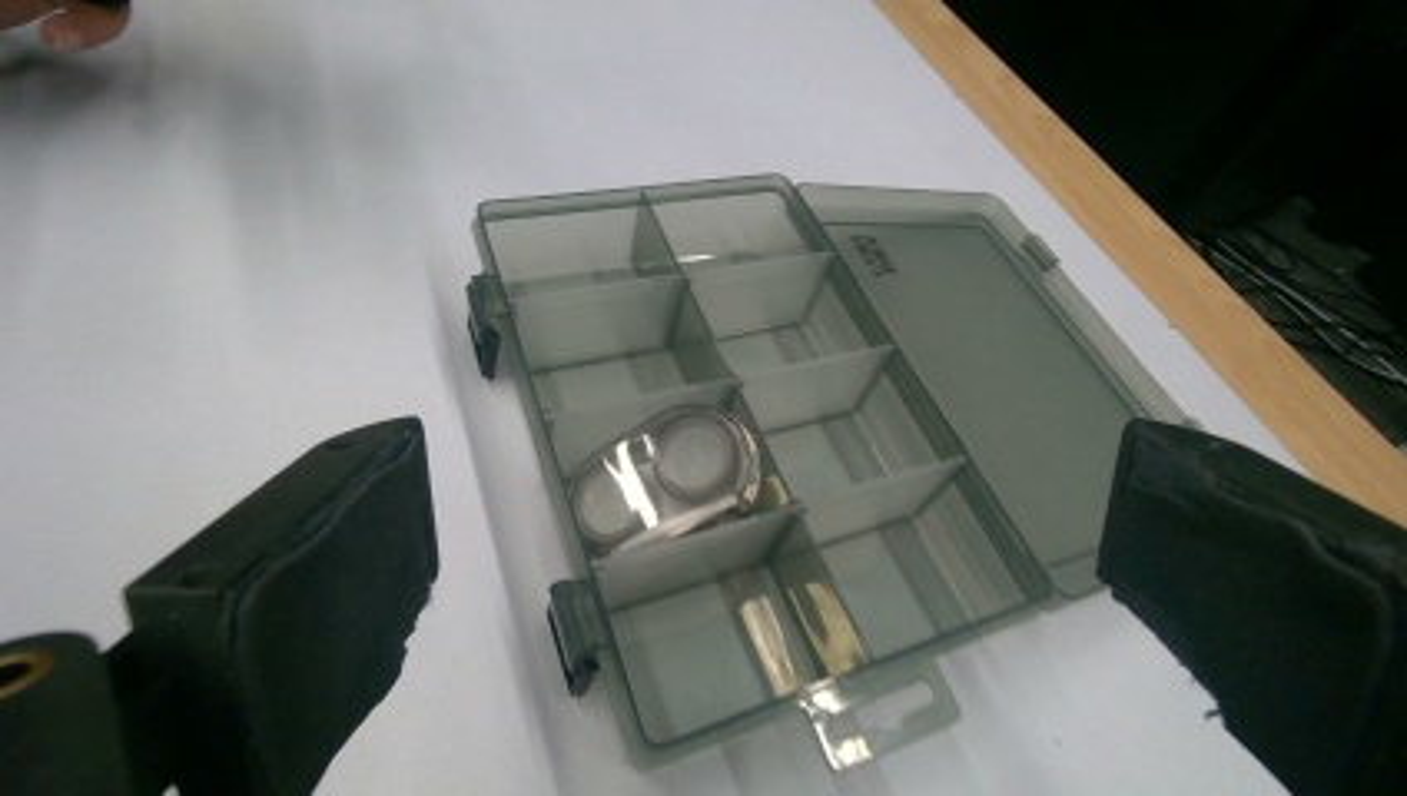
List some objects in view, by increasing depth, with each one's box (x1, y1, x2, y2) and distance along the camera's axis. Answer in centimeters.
1. round metallic object: [574, 468, 644, 547]; 21.4 cm
2. round metallic object: [657, 415, 740, 501]; 22.0 cm
3. clear plastic compartment box: [468, 176, 1181, 769]; 24.7 cm

